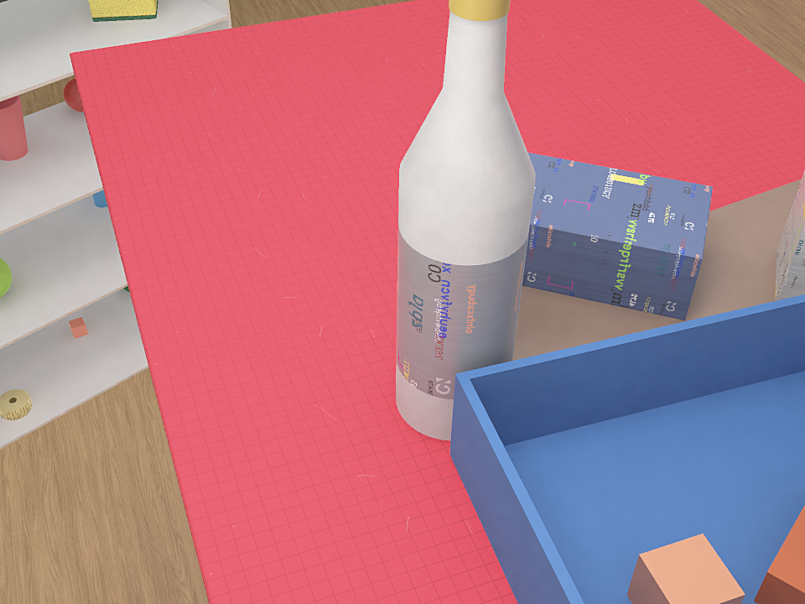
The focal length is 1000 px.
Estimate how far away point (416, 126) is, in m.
0.938
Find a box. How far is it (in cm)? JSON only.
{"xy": [615, 236], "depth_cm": 71.7}
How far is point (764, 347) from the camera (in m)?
0.666
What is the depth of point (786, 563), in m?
0.549
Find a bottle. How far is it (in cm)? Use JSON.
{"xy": [461, 224], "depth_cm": 53.3}
